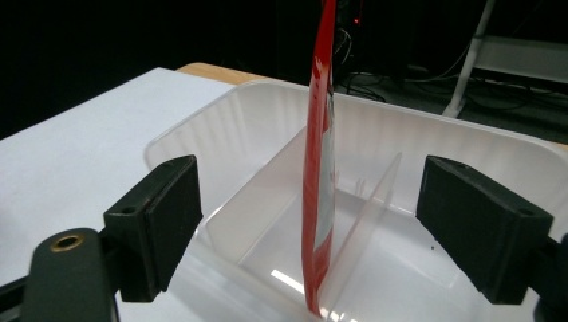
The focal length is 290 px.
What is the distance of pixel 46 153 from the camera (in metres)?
0.37

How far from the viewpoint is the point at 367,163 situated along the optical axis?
24.4cm

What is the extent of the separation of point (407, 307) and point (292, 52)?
140.3 cm

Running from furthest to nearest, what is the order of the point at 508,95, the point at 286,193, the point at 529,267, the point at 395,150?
1. the point at 508,95
2. the point at 286,193
3. the point at 395,150
4. the point at 529,267

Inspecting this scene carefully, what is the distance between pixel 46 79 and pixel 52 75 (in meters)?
0.02

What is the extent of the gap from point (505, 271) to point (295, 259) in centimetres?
17.1

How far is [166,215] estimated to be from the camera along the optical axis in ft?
0.24

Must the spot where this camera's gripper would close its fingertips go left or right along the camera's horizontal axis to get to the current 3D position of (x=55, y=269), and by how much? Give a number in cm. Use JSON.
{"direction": "left", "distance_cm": 5.0}

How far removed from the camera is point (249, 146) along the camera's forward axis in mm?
283

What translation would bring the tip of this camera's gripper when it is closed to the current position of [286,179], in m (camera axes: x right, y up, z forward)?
(-0.007, -0.009, 0.131)

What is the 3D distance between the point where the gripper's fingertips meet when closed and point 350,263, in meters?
0.11

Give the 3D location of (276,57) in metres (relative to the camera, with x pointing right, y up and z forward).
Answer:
(-0.034, 0.512, 1.439)

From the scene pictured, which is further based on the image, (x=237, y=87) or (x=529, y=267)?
(x=237, y=87)

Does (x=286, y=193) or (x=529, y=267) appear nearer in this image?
(x=529, y=267)

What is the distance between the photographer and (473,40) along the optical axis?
49.91 inches

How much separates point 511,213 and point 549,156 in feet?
0.47

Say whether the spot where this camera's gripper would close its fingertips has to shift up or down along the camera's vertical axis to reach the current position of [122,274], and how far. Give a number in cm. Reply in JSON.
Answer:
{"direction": "down", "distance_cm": 1.9}

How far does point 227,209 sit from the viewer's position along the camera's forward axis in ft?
0.63

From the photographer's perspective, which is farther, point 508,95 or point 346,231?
point 508,95

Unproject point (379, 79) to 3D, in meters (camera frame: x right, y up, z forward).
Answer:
(0.614, 0.515, 1.852)

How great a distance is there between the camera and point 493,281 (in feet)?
0.23

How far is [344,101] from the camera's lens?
227 millimetres

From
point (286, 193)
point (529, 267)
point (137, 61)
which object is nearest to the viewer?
point (529, 267)

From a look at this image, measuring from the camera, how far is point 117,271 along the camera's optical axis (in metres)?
0.06

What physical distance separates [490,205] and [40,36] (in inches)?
46.84

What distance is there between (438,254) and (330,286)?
0.10 m

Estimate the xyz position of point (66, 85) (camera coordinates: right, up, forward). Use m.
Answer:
(-0.728, 0.253, 0.968)
